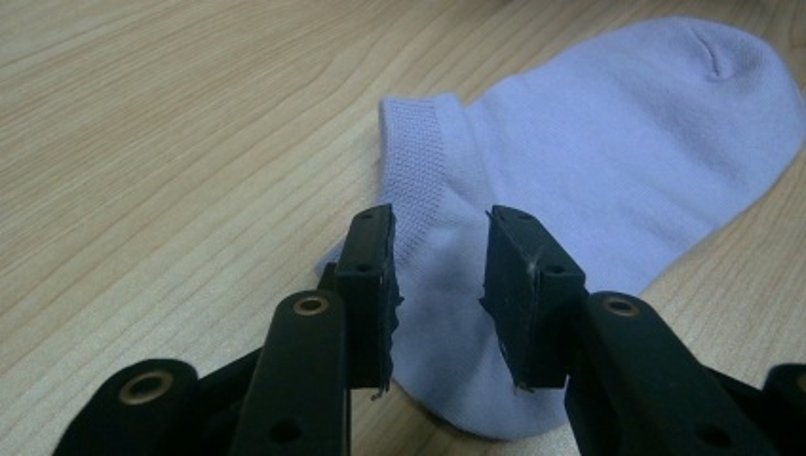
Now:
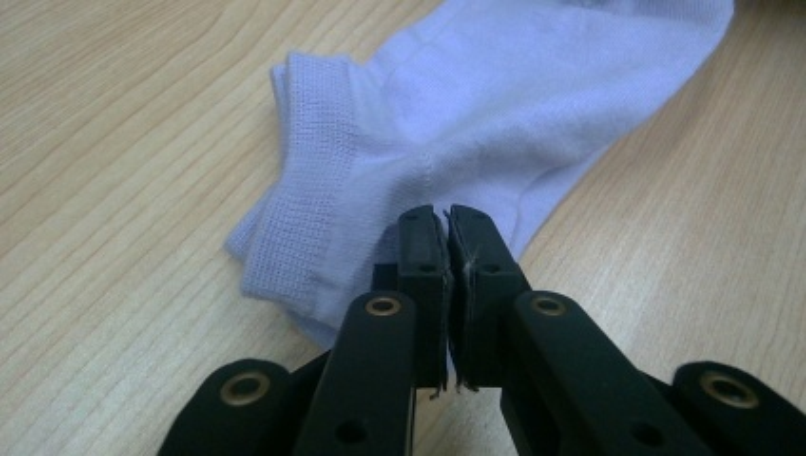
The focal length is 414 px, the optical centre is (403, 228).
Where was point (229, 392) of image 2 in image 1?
on the gripper
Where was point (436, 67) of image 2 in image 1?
[548, 126]
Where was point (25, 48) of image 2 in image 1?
[151, 86]
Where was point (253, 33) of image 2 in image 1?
[361, 81]
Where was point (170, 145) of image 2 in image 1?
[276, 186]
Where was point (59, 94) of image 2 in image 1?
[176, 129]
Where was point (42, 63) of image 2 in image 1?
[164, 100]
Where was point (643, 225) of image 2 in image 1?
[786, 314]
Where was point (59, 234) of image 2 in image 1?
[163, 269]
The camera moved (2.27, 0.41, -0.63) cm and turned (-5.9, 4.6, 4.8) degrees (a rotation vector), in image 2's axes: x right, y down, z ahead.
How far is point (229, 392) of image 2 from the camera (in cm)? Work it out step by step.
Same point in image 1: it moves with the camera, so can't triangulate
Depth ≈ 5.8 cm
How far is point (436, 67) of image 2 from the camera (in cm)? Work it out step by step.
Same point in image 1: (548, 126)
Lens distortion: small
With the camera's turn undone = (548, 126) rotated by (5.9, -4.6, -4.8) degrees = (505, 72)
Shift in x = 505 - 436 = 69 px
Pixels from centre = 505 - 403 = 102 px
Depth = (focal length × move right - pixels from centre × move ahead) / shift = (414 × 2.27 - 102 × (-0.63)) / 69 = (939.78 - (-64.26)) / 69 = 1004.04 / 69 = 14.6 cm
